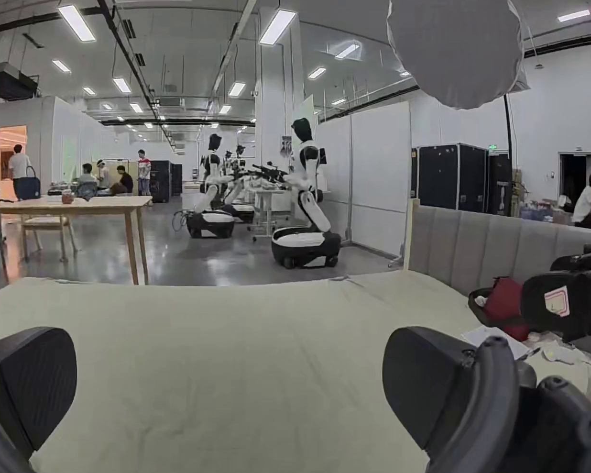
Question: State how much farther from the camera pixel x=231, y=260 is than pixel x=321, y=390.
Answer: Around 2.40 m, I think.

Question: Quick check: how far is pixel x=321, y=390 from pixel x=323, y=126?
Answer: About 3.96 m.

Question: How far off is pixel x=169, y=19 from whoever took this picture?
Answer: Roughly 4.65 m.

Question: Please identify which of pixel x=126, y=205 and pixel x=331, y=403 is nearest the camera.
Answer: Pixel x=331, y=403 is in front.

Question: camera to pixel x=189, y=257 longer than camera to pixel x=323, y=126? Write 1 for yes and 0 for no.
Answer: 0

